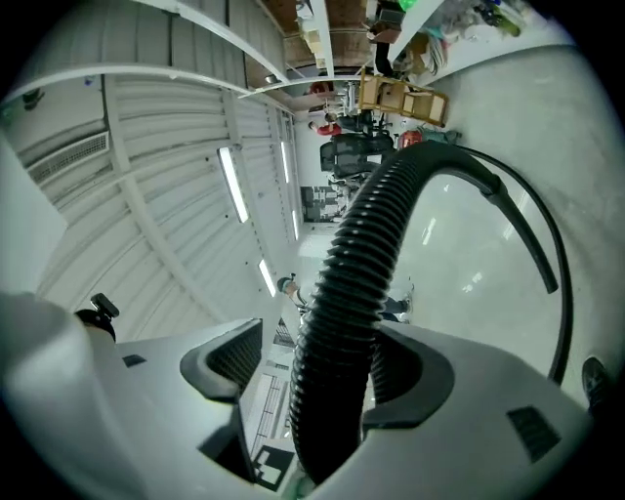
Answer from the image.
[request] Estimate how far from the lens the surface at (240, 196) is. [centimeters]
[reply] Maybe 226.3 centimeters.
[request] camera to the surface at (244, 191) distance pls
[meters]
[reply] Roughly 2.882 meters from the viewpoint.
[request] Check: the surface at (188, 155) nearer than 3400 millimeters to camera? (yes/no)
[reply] Yes.
